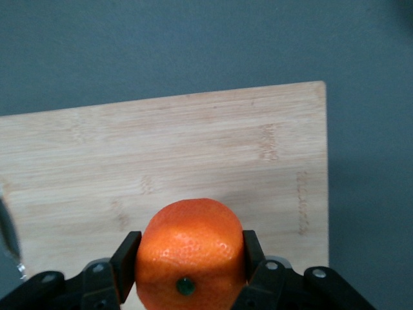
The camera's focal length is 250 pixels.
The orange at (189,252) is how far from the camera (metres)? Around 0.12 m.
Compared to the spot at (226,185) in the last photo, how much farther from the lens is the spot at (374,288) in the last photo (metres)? About 0.04 m further away.
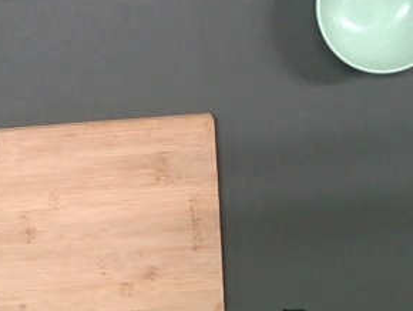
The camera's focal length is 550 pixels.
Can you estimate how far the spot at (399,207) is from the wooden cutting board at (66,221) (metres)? I'd say 0.38 m.
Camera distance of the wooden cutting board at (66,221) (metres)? It's about 0.60 m away.
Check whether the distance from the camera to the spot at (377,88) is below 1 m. yes
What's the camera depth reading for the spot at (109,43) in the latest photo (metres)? It's 0.57 m away.
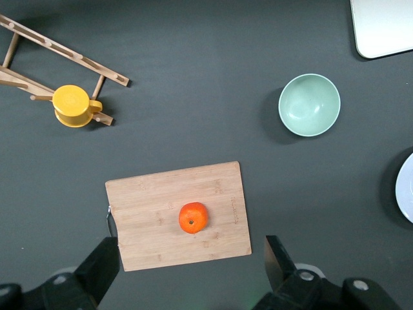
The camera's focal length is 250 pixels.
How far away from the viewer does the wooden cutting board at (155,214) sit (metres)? About 0.62 m.
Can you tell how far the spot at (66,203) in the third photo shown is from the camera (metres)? Looks like 0.63 m.
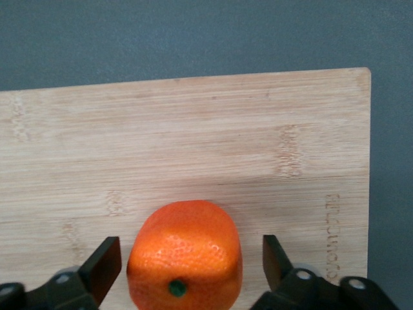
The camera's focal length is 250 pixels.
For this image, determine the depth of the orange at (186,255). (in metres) That's 0.12 m.
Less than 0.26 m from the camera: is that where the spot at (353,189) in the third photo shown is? no
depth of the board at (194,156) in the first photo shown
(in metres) 0.24 m, roughly.
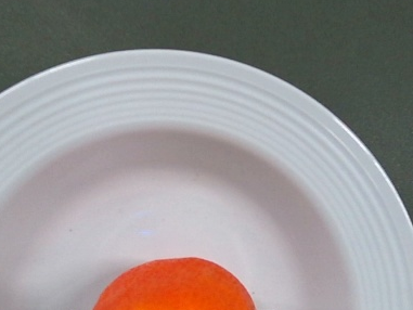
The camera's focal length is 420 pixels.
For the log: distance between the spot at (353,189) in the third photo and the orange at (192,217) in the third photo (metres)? It comes to 0.40 m.
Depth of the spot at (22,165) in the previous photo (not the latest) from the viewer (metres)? Maybe 0.17 m.
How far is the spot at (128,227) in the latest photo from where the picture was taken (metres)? Maybe 0.18 m.
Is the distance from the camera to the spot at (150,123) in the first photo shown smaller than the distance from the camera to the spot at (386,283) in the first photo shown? yes
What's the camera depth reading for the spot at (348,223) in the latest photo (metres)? It's 0.18 m away.
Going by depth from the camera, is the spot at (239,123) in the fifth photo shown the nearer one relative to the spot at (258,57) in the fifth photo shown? yes
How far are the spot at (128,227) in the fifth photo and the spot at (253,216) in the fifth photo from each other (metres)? Close to 0.06 m.
